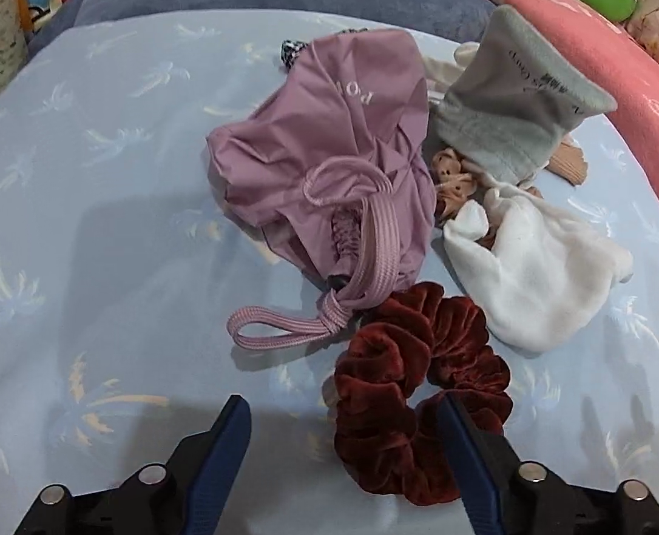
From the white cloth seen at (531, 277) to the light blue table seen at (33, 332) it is 23 cm.
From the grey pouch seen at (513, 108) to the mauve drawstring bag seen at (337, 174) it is 10 cm.
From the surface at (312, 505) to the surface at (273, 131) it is 15 cm.
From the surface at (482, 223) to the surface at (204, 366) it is 14 cm.
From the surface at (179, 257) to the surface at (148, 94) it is 14 cm.
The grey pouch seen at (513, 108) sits 16 cm from the camera.
